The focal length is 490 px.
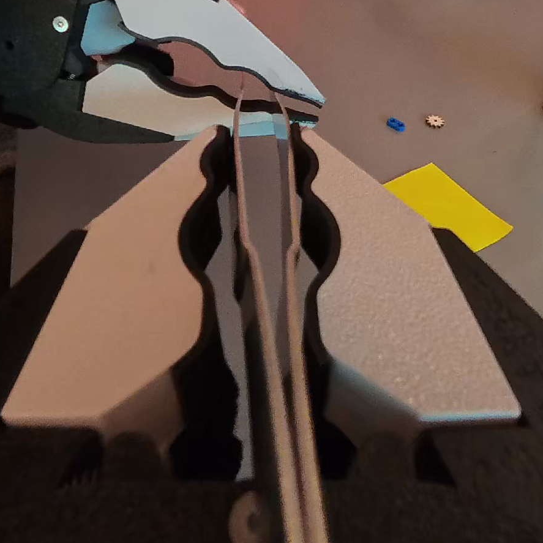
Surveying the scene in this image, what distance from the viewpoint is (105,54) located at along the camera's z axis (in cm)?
21.8

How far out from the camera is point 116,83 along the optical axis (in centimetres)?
19.6

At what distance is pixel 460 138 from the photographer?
384mm

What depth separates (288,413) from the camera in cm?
6.9

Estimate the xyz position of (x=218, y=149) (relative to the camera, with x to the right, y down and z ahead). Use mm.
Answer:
(-14, -32, 122)

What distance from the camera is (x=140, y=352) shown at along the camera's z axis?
2.93 inches

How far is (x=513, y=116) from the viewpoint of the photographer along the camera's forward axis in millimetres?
398

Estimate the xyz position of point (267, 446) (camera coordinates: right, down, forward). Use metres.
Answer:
(-0.001, 0.020, 0.064)

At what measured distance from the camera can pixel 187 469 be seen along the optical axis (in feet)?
0.84

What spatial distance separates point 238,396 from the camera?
0.898 ft

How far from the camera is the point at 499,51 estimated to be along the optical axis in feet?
1.49
